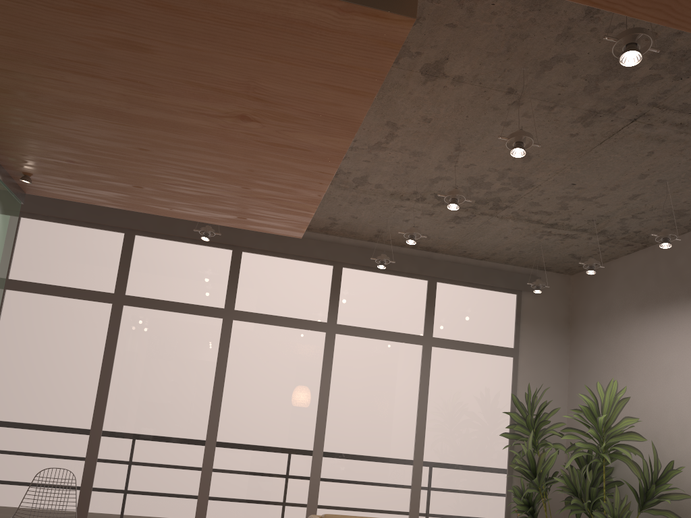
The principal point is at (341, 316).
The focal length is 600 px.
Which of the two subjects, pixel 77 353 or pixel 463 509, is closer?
pixel 77 353

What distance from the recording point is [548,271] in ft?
21.6

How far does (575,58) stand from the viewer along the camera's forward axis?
2916mm

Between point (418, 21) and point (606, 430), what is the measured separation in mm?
3427

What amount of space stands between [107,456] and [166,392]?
75 centimetres

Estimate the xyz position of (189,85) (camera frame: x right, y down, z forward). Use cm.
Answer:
(-53, -80, 206)

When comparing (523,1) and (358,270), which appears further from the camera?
(358,270)

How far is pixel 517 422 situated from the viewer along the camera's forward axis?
5.72 meters

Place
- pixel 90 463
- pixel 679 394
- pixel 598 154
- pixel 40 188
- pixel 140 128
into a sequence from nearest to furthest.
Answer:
pixel 140 128
pixel 40 188
pixel 598 154
pixel 679 394
pixel 90 463

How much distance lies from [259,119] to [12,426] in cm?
430

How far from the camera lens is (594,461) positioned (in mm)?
4629

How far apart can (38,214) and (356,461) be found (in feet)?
12.4

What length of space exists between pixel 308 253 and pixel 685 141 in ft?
11.2

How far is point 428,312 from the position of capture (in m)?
6.20

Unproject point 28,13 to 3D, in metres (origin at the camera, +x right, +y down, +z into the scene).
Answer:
(-0.92, -0.90, 1.75)

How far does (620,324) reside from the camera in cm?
571

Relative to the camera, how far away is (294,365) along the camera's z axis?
19.1 ft

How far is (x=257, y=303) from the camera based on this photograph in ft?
19.2

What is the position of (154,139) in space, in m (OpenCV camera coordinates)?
(-0.79, -0.75, 2.51)

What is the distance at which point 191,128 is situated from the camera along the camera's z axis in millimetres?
2375

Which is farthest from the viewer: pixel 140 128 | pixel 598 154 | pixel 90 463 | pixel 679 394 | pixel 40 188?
pixel 90 463

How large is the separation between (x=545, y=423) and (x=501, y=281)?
1.62 meters

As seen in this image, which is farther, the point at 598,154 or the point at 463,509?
the point at 463,509
